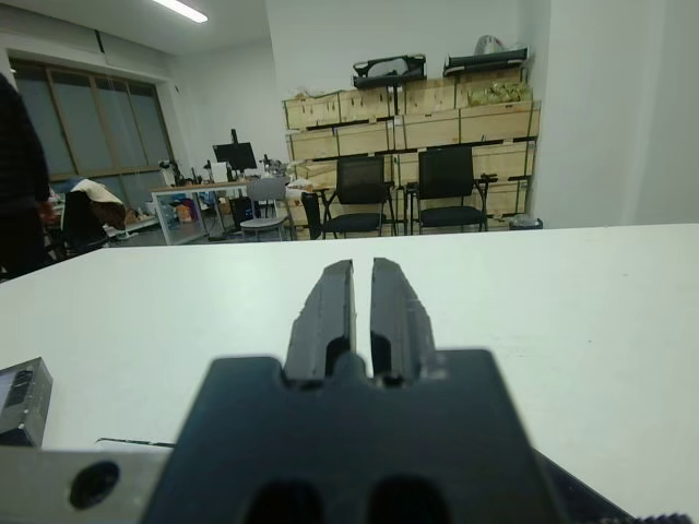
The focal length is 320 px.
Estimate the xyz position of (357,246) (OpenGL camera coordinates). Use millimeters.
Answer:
(-6, 66, -625)

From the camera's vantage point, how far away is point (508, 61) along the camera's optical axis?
2.721 m

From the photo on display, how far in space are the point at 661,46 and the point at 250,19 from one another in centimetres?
421.3

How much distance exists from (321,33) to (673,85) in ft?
9.776

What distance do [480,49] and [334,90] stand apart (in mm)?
1440

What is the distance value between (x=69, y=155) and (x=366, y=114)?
3791mm

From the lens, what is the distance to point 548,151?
2666 millimetres

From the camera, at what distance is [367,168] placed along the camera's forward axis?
9.883 feet

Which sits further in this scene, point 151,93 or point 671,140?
point 151,93

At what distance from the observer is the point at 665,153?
1757 millimetres

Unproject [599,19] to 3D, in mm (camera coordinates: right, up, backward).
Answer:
(1530, 1676, -2005)

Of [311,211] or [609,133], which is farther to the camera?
[311,211]

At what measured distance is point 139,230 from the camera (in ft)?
15.294

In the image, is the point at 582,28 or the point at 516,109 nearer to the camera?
the point at 582,28

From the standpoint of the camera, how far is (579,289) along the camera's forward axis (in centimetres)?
36.8

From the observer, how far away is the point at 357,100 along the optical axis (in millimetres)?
3262

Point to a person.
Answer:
[16,185]

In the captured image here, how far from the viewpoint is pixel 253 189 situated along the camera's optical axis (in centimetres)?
331.7
